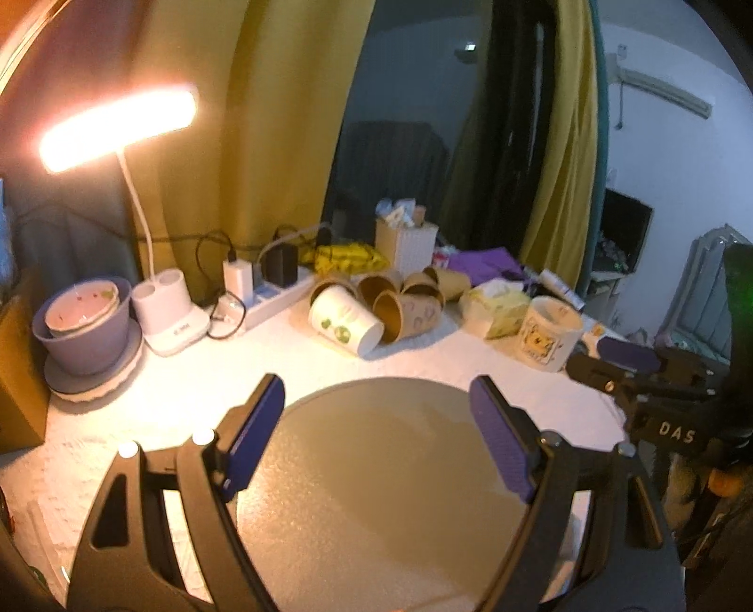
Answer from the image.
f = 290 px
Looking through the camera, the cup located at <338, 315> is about 365 millimetres away.
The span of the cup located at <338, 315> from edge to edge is 61 millimetres.
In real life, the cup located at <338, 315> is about 101 millimetres long.
